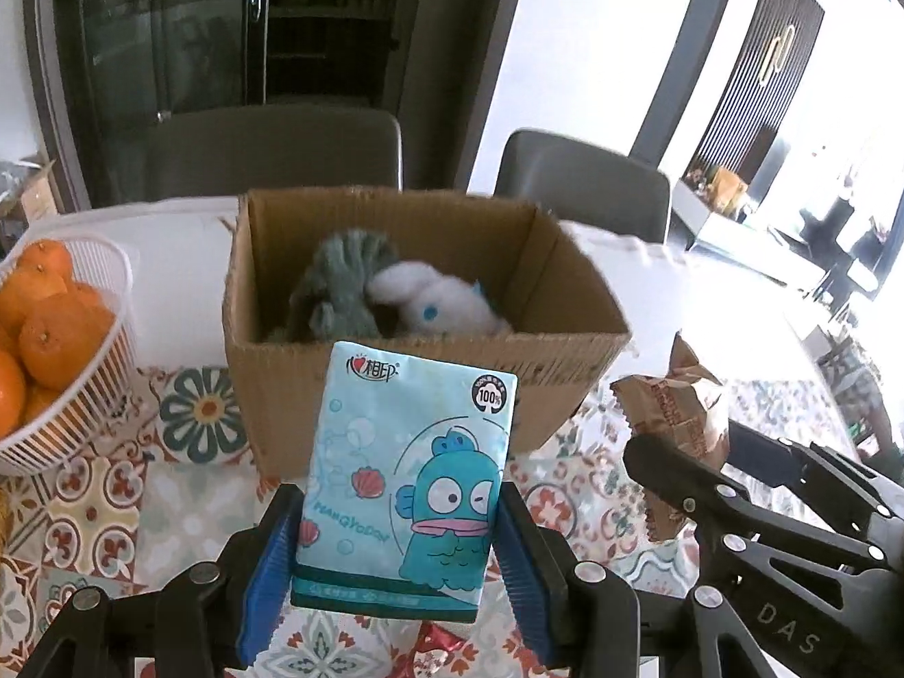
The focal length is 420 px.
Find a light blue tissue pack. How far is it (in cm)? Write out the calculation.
Position in the image: (408, 476)
Edges: (309, 472), (496, 504)
Span in pixels = sqrt((496 - 309)**2 + (504 - 472)**2) = 190 px
Actual span ~ 5.0 cm
Distance = focal length * actual span / span in pixels = 420 * 5.0 / 190 = 11.1 cm
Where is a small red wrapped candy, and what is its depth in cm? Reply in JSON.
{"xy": [428, 664], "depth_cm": 22.5}
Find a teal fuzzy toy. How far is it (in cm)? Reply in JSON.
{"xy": [332, 284], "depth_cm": 26.0}
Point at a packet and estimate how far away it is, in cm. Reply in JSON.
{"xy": [675, 414], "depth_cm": 12.7}
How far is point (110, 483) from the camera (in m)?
0.275
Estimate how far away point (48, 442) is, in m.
0.241
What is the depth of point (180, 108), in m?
1.076
